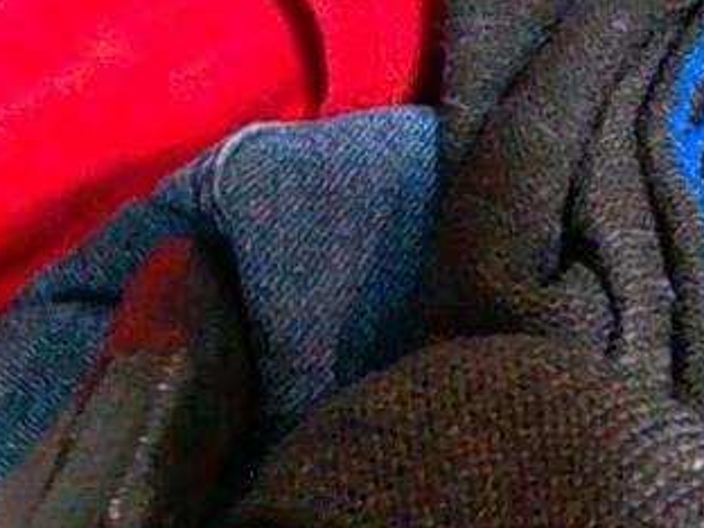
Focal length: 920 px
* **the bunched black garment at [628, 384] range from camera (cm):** 6.4
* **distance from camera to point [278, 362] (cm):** 9.0
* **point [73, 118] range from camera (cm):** 11.5
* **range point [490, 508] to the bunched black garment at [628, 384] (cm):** 1.3
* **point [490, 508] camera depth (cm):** 6.1
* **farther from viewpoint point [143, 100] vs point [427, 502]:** point [143, 100]
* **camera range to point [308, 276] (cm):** 9.2
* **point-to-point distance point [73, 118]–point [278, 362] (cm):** 4.6
